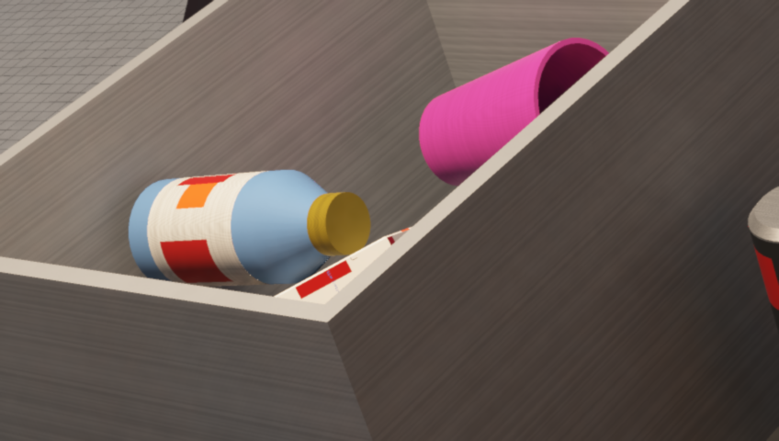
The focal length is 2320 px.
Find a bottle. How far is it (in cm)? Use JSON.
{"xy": [243, 229], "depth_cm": 111.3}
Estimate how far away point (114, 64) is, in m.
4.116
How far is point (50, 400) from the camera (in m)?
1.051
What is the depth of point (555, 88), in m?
1.268
